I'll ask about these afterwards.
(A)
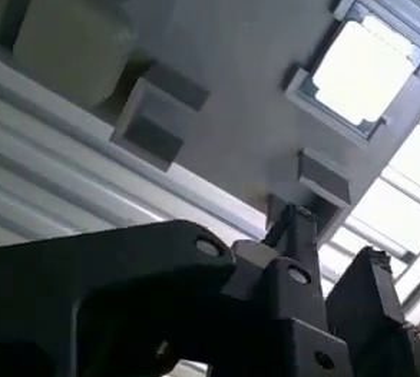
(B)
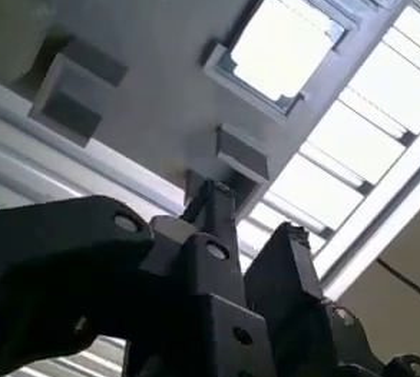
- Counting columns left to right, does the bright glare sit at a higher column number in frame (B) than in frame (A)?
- no
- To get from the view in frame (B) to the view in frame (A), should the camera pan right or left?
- left
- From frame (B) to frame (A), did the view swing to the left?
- yes
